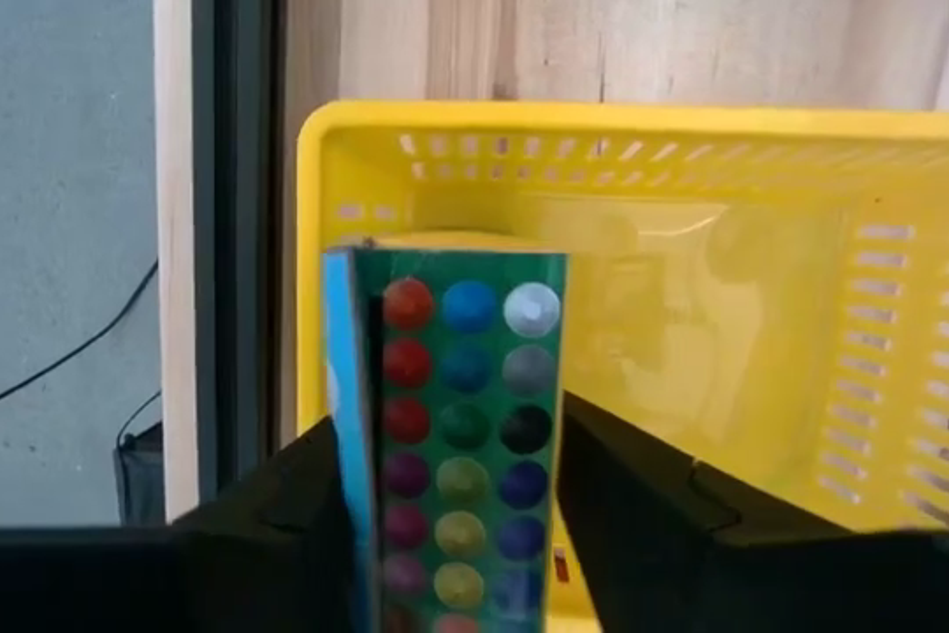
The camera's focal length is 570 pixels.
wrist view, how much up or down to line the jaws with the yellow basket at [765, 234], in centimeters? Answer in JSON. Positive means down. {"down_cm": -2.4}
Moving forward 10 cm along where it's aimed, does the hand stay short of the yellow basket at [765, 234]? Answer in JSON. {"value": false}
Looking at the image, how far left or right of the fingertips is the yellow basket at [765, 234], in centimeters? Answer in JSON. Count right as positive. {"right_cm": 9.0}
